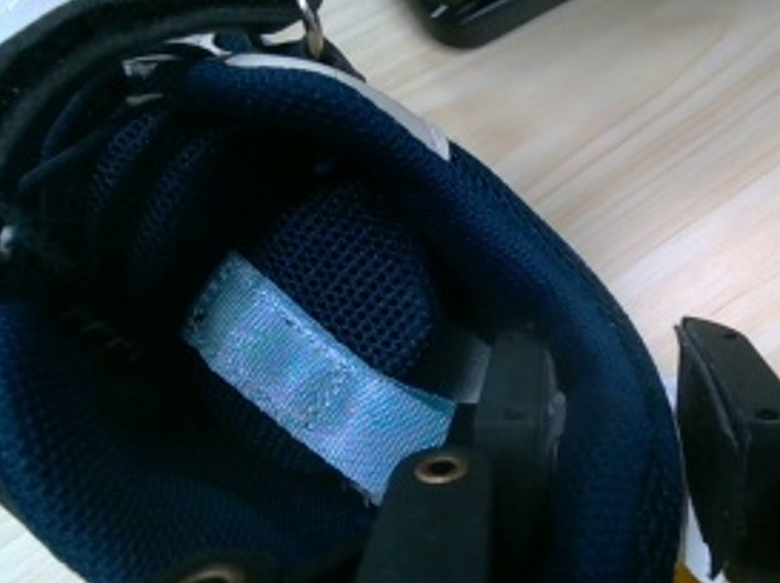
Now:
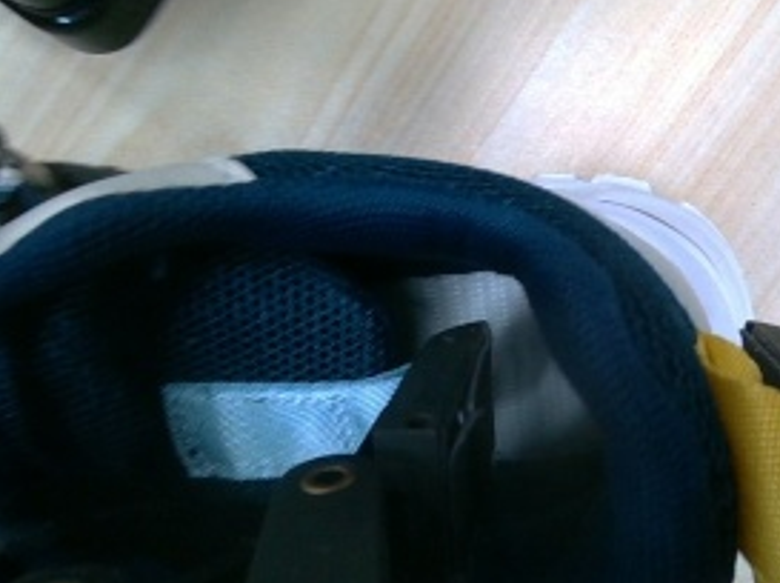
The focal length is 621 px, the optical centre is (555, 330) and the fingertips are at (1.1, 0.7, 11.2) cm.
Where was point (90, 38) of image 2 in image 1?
[440, 33]
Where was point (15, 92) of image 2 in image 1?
[369, 53]
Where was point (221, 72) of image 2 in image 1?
[523, 94]
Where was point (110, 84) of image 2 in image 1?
[438, 71]
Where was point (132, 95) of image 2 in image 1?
[452, 85]
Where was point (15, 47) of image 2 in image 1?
[386, 25]
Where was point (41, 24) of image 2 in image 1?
[421, 14]
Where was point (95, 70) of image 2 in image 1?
[432, 60]
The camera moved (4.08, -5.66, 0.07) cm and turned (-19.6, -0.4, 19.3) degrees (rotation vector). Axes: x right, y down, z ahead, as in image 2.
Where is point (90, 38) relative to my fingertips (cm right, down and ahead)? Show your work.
Same point in image 1: (440, 33)
Lens distortion: small
With the camera's turn undone = (440, 33) rotated by (19.6, 0.4, -19.3) degrees = (259, -211)
Parallax in y = -211 - 38 = -249 px
Pixels from centre = -211 - 330 = -541 px
Depth = (focal length * move down - pixels from centre * move ahead) / parallax = (621 * (-5.66) - (-541) * 0.07) / (-249) = (-3514.86 - (-37.87)) / (-249) = -3476.99 / (-249) = 14.0 cm
Right of the camera = (x - centre x) * depth / focal length = (90 - 555) * 14.0 / 621 = -10.5 cm
Down from the camera = (y - centre y) * depth / focal length = (38 - 330) * 14.0 / 621 = -6.6 cm
Offset = (right, down, depth) - fingertips = (-10.5, -6.6, 14.0) - (1.1, 0.7, 11.2) = (-11.6, -7.3, 2.8) cm
Would the fingertips close on that exact spot? no
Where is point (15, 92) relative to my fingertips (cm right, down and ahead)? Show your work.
Same point in image 1: (369, 53)
Lens distortion: small
With the camera's turn undone = (369, 53) rotated by (19.6, 0.4, -19.3) degrees = (191, -149)
Parallax in y = -149 - 92 = -241 px
Pixels from centre = -149 - 330 = -479 px
Depth = (focal length * move down - pixels from centre * move ahead) / parallax = (621 * (-5.66) - (-479) * 0.07) / (-241) = (-3514.86 - (-33.53)) / (-241) = -3481.33 / (-241) = 14.4 cm
Right of the camera = (x - centre x) * depth / focal length = (15 - 555) * 14.4 / 621 = -12.5 cm
Down from the camera = (y - centre y) * depth / focal length = (92 - 330) * 14.4 / 621 = -5.5 cm
Offset = (right, down, depth) - fingertips = (-12.5, -5.5, 14.4) - (1.1, 0.7, 11.2) = (-13.6, -6.2, 3.2) cm
Would the fingertips close on that exact spot? no
